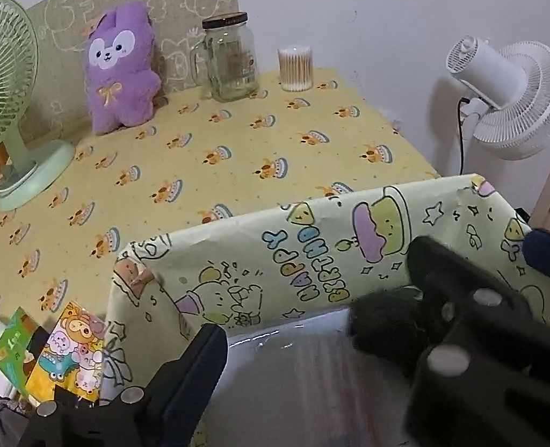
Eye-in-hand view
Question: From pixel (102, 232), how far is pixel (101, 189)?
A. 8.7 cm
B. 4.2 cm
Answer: A. 8.7 cm

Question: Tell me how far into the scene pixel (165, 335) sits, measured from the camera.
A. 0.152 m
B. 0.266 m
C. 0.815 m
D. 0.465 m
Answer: A. 0.152 m

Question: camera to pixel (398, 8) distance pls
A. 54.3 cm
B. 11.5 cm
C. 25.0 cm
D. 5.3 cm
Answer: A. 54.3 cm

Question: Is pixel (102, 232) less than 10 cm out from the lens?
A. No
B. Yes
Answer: A. No

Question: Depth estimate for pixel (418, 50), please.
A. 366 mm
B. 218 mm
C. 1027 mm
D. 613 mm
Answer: D. 613 mm

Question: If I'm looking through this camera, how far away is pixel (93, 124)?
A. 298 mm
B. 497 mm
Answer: B. 497 mm

